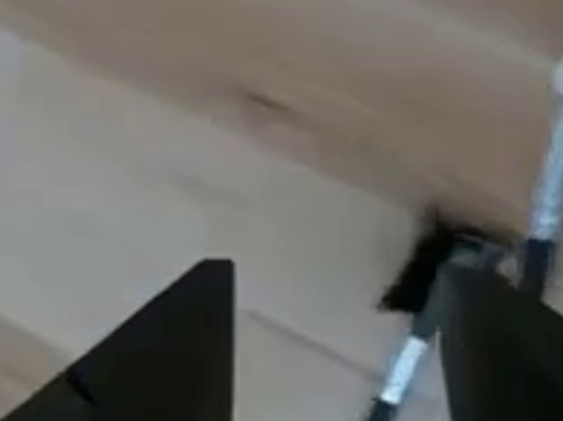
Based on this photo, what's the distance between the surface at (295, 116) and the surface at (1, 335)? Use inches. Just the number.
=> 4.9
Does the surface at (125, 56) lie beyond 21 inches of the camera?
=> nope
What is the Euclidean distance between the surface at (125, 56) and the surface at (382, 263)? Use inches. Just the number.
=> 3.0
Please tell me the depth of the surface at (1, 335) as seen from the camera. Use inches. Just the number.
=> 10.8
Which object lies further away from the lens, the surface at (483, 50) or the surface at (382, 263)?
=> surface at (382, 263)
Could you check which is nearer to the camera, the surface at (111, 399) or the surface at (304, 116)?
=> surface at (111, 399)
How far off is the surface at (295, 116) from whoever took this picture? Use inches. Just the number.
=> 8.1
